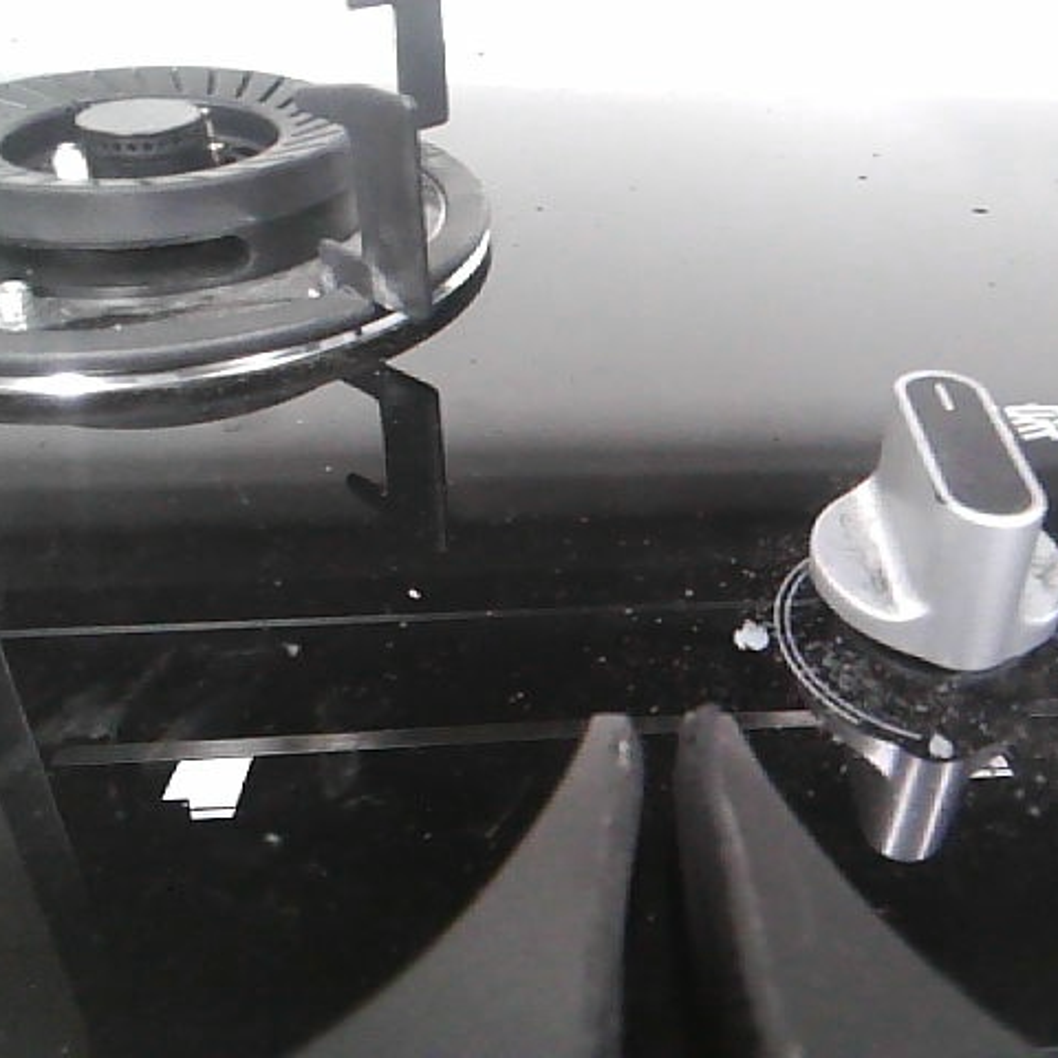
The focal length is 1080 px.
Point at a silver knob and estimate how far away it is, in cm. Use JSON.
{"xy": [937, 560], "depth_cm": 16.4}
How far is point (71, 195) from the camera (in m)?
0.265
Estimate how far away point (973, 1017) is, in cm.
6.6
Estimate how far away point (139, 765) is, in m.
0.167
